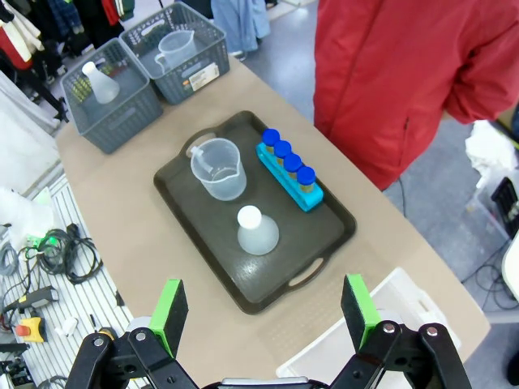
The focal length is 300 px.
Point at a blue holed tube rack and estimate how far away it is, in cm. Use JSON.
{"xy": [296, 177], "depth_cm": 52.3}
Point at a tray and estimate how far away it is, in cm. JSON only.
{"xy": [255, 279], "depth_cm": 57.4}
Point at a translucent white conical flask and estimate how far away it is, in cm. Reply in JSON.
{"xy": [258, 231], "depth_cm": 51.5}
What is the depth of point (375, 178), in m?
0.743
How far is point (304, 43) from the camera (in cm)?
203.4
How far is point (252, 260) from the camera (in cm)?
58.8
